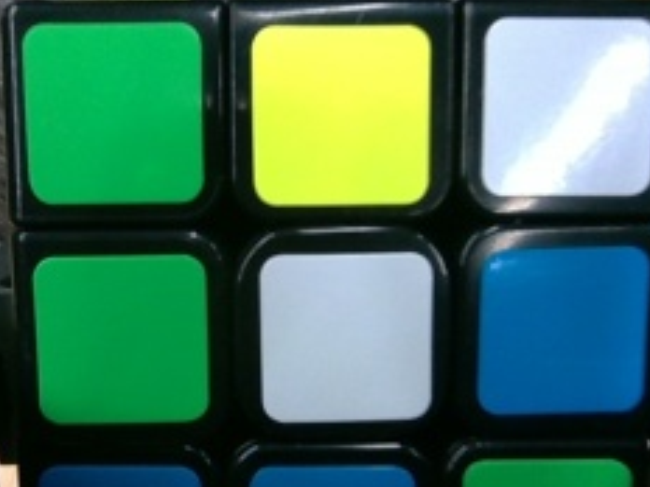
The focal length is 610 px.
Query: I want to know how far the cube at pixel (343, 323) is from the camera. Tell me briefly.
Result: Close to 6.9 cm.
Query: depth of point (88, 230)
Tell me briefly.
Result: 6.4 cm from the camera.
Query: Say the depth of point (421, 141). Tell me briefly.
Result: About 6.7 cm.
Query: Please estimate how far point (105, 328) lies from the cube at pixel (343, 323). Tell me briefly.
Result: Around 2.7 cm.
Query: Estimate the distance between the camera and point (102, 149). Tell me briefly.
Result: Maybe 6.3 cm.
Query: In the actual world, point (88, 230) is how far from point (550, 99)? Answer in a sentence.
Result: I get 5.2 cm.
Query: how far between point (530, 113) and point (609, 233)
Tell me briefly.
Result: Roughly 1.6 cm.
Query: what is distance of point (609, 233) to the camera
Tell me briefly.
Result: 7.0 cm from the camera.
